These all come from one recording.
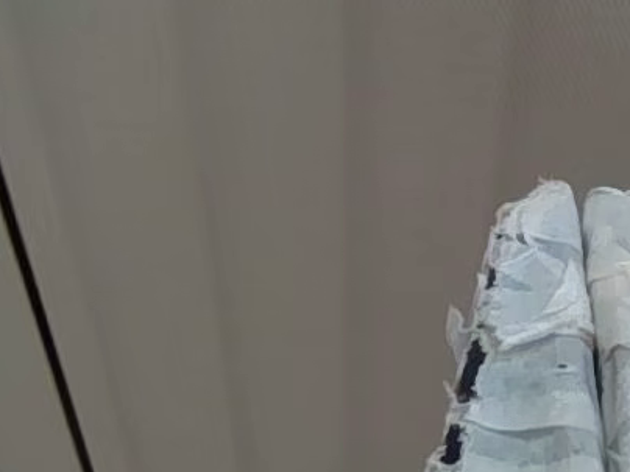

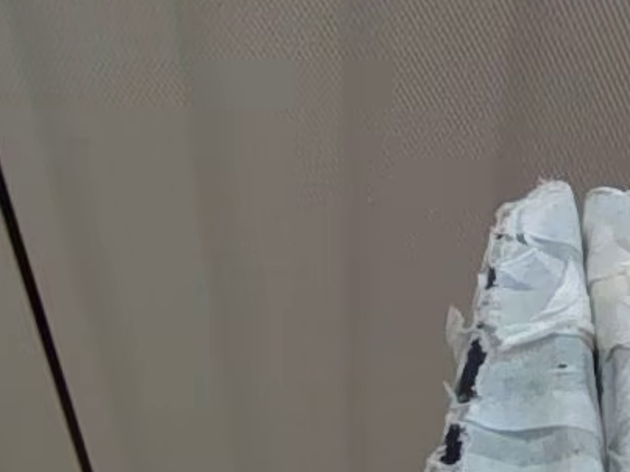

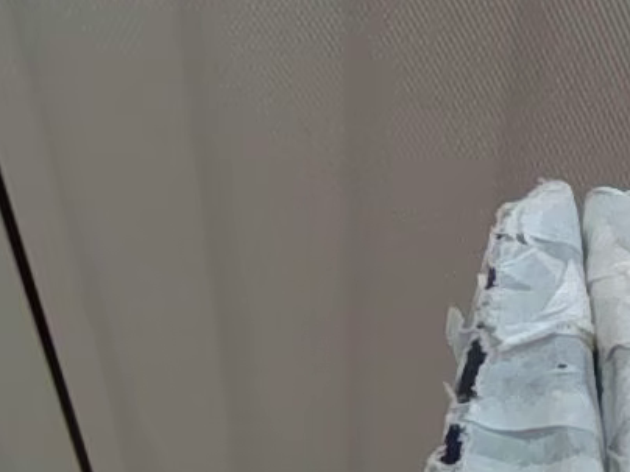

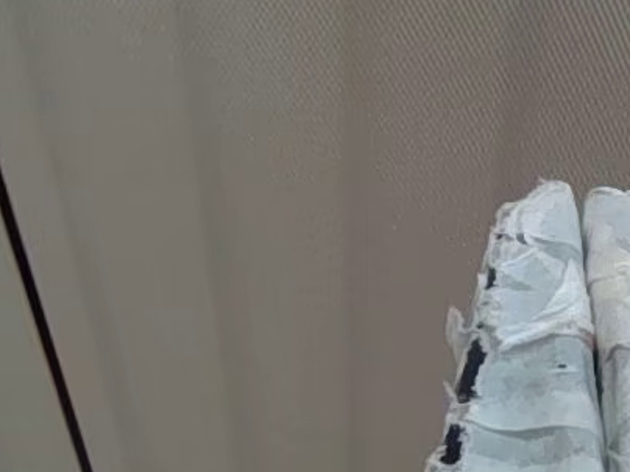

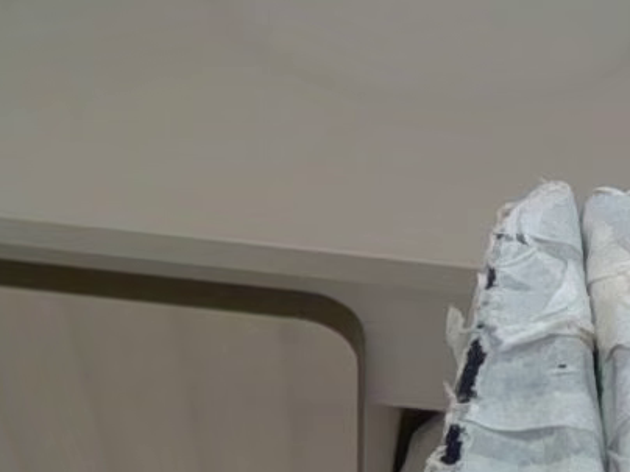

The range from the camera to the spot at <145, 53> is 498 millimetres.
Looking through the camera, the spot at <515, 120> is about 457 millimetres away.
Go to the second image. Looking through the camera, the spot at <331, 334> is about 352 millimetres away.
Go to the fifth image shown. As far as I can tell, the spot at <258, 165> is 432 millimetres from the camera.
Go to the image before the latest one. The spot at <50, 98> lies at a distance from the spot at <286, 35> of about 74 millimetres.
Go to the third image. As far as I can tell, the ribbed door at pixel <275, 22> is 278 millimetres from the camera.
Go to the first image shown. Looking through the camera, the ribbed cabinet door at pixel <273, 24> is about 278 millimetres away.
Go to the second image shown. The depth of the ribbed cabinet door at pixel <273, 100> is 294 millimetres.
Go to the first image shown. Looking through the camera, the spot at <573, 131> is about 282 millimetres away.
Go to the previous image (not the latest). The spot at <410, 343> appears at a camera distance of 347 millimetres.
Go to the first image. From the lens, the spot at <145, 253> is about 341 millimetres away.
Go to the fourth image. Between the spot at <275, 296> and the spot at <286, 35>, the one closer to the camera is the spot at <286, 35>.
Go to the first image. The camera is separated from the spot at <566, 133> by 282 millimetres.
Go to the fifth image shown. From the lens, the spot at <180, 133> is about 450 millimetres away.
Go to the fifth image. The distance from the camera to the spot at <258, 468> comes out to 486 millimetres.
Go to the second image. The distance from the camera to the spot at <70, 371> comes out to 387 millimetres.
